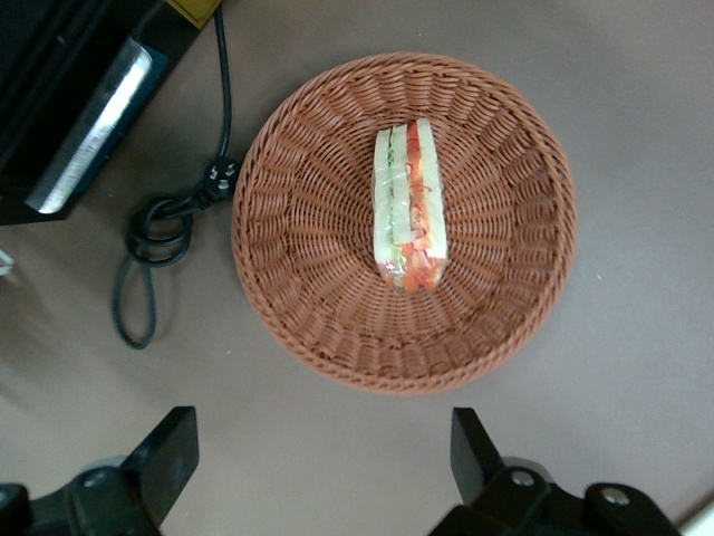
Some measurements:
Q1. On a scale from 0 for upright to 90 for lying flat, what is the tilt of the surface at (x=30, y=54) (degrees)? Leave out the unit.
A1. 64

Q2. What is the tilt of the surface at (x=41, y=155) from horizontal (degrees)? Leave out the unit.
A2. 84

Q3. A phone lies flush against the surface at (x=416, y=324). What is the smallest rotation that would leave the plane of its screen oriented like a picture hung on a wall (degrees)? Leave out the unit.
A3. 84

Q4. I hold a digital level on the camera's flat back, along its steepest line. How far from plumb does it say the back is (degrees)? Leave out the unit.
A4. 79

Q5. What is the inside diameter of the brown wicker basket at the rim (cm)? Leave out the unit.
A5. 27.1

